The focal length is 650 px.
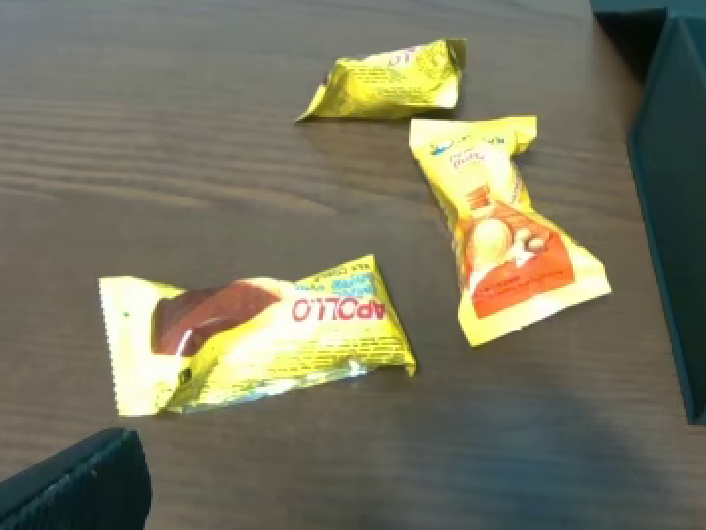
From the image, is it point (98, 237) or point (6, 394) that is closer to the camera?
point (6, 394)

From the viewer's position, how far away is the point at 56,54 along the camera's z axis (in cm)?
42.7

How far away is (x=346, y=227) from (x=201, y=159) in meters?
0.09

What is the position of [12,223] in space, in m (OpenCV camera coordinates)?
(-0.158, -0.020, 0.325)

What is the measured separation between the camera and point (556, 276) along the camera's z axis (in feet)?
0.87

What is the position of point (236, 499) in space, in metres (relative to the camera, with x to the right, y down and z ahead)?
(-0.038, 0.080, 0.230)

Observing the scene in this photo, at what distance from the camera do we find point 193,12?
1.515ft

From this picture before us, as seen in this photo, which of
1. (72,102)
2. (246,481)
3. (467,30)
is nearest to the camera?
(246,481)

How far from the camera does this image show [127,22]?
1.481 ft

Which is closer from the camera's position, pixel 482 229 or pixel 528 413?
pixel 528 413

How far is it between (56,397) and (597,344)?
0.21m

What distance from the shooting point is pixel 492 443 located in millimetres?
238

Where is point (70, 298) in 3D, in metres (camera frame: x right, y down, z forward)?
(-0.119, 0.014, 0.293)

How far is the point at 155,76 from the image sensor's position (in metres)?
0.41

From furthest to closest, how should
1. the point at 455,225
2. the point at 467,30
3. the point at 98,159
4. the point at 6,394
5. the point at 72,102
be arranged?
1. the point at 467,30
2. the point at 72,102
3. the point at 98,159
4. the point at 455,225
5. the point at 6,394

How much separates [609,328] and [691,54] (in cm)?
13.0

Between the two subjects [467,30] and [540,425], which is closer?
[540,425]

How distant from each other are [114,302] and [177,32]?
0.26 metres

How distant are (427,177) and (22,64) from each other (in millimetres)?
266

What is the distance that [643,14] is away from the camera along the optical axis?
44.1 cm

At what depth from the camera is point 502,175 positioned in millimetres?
291

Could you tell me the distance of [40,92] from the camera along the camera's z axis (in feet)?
1.30

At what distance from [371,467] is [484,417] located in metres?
0.05
